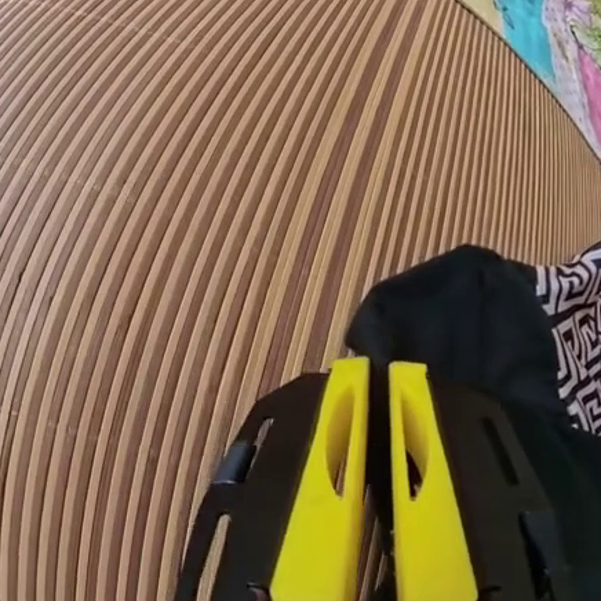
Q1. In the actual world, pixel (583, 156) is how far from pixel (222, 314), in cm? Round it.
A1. Around 44 cm

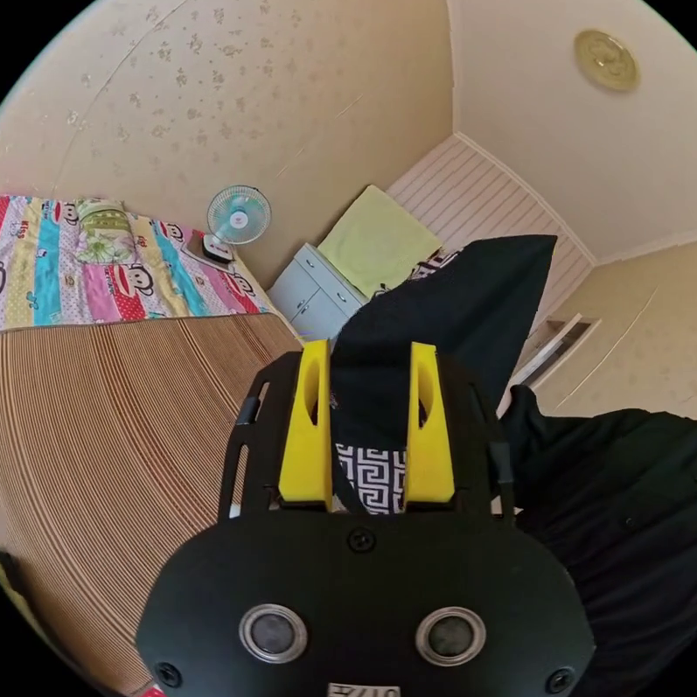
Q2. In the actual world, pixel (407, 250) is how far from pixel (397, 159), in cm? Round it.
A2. Around 108 cm

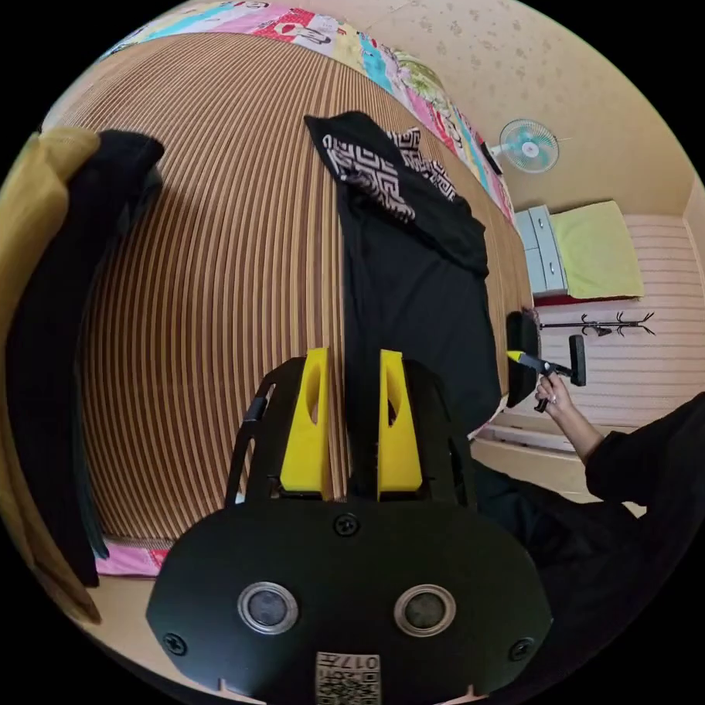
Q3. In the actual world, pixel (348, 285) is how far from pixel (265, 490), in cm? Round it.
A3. Around 19 cm

